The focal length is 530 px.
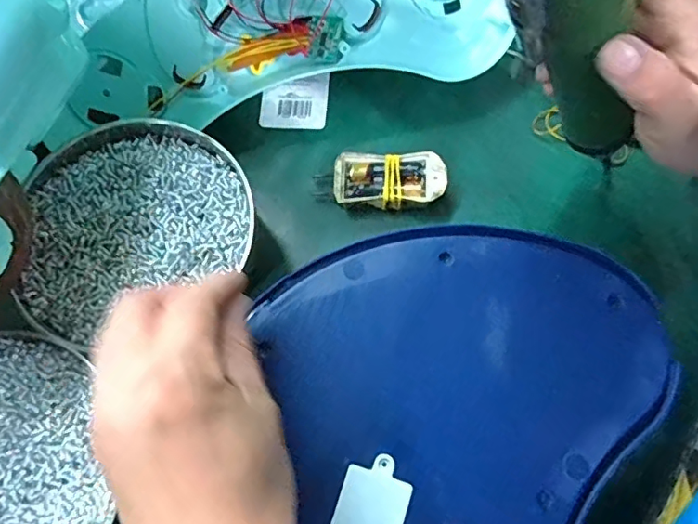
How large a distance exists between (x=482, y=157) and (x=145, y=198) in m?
0.235

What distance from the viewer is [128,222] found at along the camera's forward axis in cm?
32.1

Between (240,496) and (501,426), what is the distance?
144 millimetres

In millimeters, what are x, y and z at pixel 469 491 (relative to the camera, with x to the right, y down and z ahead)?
(59, 113, 258)

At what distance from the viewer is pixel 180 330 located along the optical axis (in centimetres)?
19.4

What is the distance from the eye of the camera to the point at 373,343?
28.5cm

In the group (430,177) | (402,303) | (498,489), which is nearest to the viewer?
(498,489)

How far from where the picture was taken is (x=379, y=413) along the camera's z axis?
0.272m

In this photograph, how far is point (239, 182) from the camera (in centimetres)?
32.6

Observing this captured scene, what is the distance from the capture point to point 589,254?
0.956 ft

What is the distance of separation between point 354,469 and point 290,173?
0.216 meters

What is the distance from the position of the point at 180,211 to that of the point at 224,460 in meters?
0.184

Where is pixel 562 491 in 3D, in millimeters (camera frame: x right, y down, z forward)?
(103, 111, 254)

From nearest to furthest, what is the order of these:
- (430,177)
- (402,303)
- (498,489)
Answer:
(498,489) < (402,303) < (430,177)

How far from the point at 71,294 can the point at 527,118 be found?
0.330 meters

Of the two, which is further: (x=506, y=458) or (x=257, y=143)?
(x=257, y=143)

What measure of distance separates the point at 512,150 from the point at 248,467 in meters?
0.303

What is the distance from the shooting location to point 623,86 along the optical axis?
239 millimetres

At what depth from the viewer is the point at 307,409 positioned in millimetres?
271

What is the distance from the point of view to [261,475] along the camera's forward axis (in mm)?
189

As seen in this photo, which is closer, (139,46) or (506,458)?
(506,458)

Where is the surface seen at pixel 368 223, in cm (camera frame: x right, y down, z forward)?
(1.4, -2.7, 38.1)

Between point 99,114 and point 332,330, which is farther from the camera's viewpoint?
point 99,114
